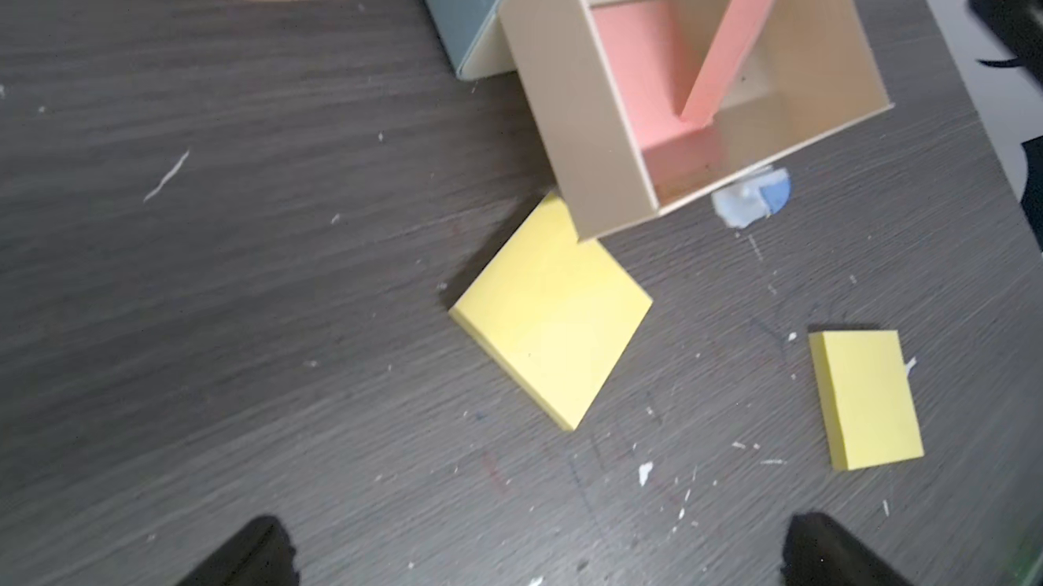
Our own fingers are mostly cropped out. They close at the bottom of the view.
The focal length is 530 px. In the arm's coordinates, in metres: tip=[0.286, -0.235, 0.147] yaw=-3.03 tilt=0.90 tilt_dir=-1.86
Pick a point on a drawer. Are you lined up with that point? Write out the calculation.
Drawer: pixel (791, 110)
Spot straight below the gripper: (380, 495)
Error right in the picture ≈ 0.197 m
Error up in the picture ≈ 0.181 m
Picture right, in the arm's axes = (cos(yaw), sin(yaw)) = (cos(-3.03), sin(-3.03)) = (-0.994, -0.111)
Picture up, in the arm's axes = (-sin(yaw), cos(yaw)) = (0.111, -0.994)
Move = error right × picture right + error up × picture up = 0.197 × (-0.994, -0.111) + 0.181 × (0.111, -0.994) = (-0.176, -0.202) m
Target = tip + move = (0.286, -0.235) + (-0.176, -0.202) = (0.110, -0.437) m
Length of the move = √((-0.176)² + (-0.202)²) = 0.268 m
Lined up (within 0.02 m)? 0.268 ≥ 0.02, so no
